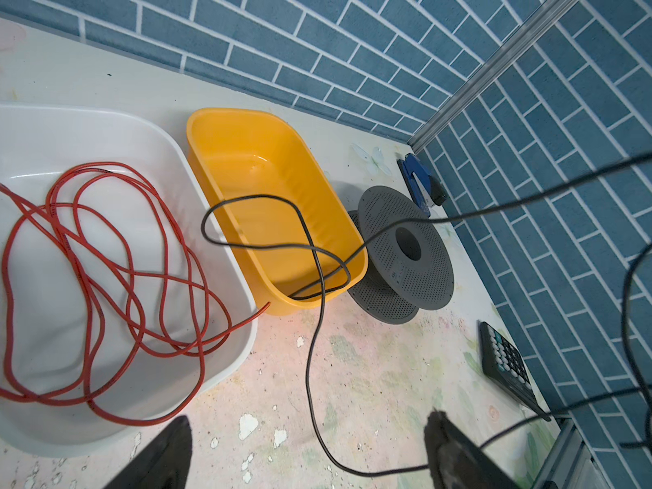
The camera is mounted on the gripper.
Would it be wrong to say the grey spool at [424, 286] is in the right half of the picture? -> No
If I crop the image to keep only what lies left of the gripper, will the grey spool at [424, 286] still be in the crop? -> No
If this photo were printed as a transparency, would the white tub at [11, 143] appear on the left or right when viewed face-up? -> Left
